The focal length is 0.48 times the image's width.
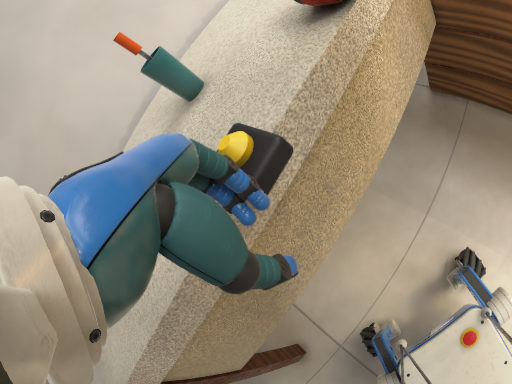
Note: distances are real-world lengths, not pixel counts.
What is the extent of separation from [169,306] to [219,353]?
0.936 ft

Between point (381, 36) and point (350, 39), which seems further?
point (381, 36)

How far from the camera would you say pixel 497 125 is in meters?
0.643

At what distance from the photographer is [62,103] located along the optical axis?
0.614 m

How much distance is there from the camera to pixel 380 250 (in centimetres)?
85.1

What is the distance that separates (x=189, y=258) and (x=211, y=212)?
0.75 inches

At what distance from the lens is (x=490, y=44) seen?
1.473 ft

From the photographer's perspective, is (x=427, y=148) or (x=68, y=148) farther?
(x=427, y=148)

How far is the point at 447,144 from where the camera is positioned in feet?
2.592

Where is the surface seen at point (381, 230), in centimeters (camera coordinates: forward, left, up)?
(87.7, -49.2, -15.1)

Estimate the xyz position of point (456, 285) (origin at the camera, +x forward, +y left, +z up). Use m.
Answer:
(0.559, -0.631, -0.294)

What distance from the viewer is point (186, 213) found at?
8.3cm

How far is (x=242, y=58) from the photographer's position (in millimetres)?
432

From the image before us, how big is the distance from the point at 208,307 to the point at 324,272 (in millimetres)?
732

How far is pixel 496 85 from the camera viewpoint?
564 mm

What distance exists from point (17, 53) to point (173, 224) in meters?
0.944

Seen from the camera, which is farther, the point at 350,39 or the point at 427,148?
the point at 427,148

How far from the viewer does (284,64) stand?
1.095 ft

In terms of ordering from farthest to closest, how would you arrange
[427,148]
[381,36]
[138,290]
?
[427,148] > [381,36] > [138,290]

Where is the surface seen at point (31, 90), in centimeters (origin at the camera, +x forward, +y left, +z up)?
(52.4, 73.8, 33.4)

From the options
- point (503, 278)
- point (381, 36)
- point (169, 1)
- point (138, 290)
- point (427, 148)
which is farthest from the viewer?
point (427, 148)

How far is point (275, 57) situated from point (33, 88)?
79.1cm

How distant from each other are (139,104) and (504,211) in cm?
138.3
